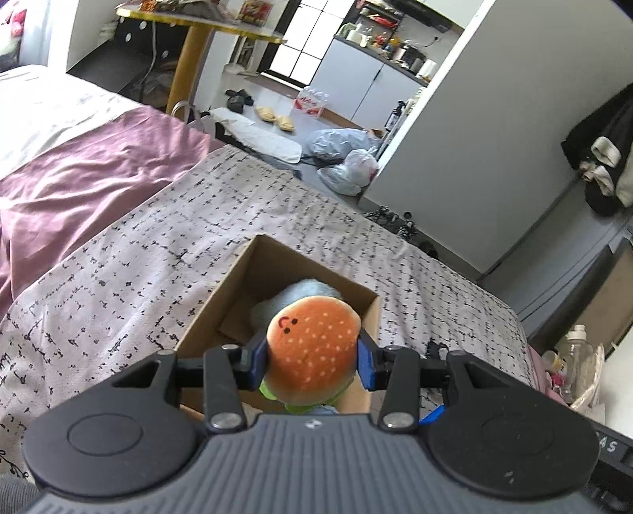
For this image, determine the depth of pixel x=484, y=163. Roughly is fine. 120 centimeters
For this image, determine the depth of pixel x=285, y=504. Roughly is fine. 4 centimeters
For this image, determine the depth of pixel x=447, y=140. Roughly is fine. 119 centimeters
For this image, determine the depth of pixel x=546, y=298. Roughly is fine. 101 centimeters
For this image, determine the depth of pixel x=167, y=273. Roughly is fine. 32 centimeters
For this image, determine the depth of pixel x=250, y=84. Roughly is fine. 225 centimeters
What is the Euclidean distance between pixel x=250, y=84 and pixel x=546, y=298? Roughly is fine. 269 centimeters
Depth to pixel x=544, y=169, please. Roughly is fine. 108 centimeters
